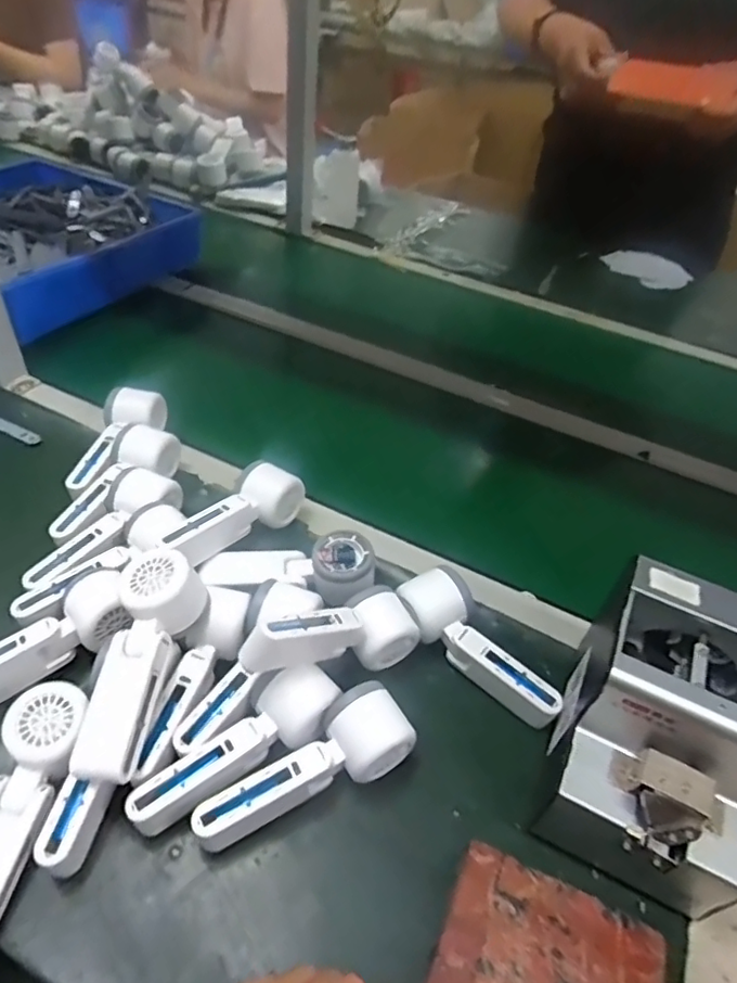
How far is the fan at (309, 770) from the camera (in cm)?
46.2
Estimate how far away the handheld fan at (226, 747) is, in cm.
47.2
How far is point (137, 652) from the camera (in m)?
0.446
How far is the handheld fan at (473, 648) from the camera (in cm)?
54.3
